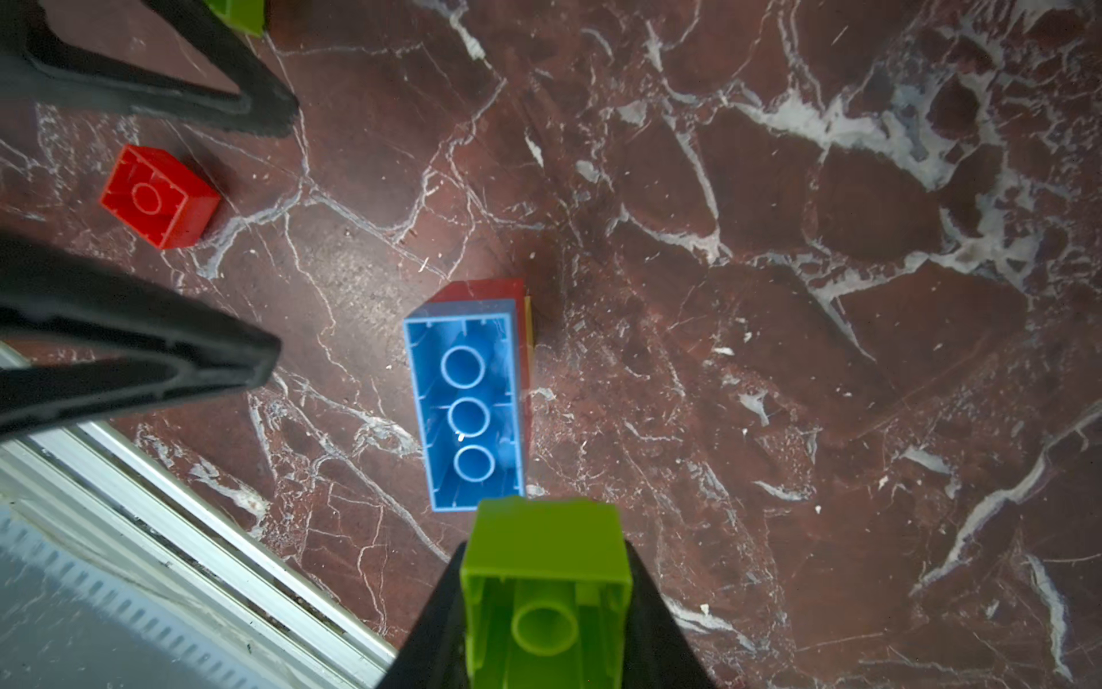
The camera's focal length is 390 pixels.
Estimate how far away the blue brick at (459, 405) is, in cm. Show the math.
True size: about 3.3 cm
Edges: (416, 408), (519, 403)
Apparent size = sqrt((519 - 416)^2 + (408 - 403)^2) = 103 px
Depth = focal length * true size / apparent size = 390 * 3.3 / 103 = 12.5 cm
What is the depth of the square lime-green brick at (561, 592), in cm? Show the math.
True size: about 3.2 cm
Edges: (462, 592), (631, 592)
Apparent size = 631 - 462 = 169 px
Depth = focal length * true size / apparent size = 390 * 3.2 / 169 = 7.4 cm
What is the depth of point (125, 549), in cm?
26.5
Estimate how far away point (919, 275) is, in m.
0.204
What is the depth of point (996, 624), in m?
0.272
